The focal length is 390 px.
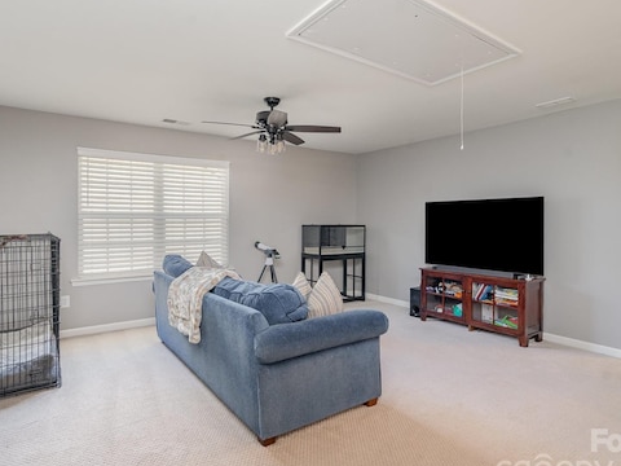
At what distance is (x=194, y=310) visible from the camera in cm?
278

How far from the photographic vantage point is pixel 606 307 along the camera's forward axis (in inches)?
148

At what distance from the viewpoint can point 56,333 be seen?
3.27 m

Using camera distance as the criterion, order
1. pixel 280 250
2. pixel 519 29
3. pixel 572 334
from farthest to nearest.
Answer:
pixel 280 250
pixel 572 334
pixel 519 29

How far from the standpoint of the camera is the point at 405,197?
5.73 metres

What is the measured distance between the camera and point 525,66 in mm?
2849

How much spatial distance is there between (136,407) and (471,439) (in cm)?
219

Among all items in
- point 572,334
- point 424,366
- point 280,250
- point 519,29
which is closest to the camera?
point 519,29

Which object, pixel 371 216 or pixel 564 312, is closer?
pixel 564 312

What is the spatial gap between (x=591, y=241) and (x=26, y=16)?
16.0 ft

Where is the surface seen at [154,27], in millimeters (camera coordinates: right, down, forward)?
(-934, -1228, 2310)

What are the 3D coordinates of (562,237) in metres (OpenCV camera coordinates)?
(2.65, 0.05, 4.09)

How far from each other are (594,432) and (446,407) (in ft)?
2.76

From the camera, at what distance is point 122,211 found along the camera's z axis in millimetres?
4544

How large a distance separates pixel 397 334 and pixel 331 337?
222 cm

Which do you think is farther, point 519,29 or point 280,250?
point 280,250

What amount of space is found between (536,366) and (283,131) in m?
3.03

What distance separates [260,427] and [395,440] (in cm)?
79

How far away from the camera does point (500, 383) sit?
10.1ft

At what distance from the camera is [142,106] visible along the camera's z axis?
12.7 feet

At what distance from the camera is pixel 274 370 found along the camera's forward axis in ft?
7.22

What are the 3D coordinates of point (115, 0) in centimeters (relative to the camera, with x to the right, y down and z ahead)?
(-102, -122, 202)

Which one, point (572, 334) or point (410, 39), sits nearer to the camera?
point (410, 39)
